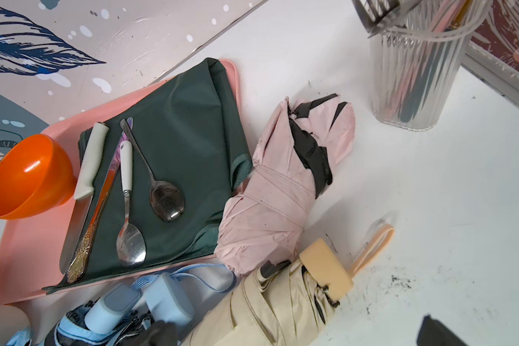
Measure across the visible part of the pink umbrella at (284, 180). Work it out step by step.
Real size ≈ 17.5 cm
Edges: (236, 273), (331, 94)
Size in pixels = √((331 - 236)² + (273 - 94)²) = 203 px
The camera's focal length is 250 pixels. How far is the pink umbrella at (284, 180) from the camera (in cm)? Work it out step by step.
Depth = focal length × real size / size in pixels = 250 × 17.5 / 203 = 21.6 cm
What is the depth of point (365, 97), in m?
0.300
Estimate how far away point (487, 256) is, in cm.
21.1
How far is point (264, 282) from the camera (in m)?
0.197
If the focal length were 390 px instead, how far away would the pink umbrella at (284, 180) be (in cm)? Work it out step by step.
Depth = focal length × real size / size in pixels = 390 × 17.5 / 203 = 33.6 cm
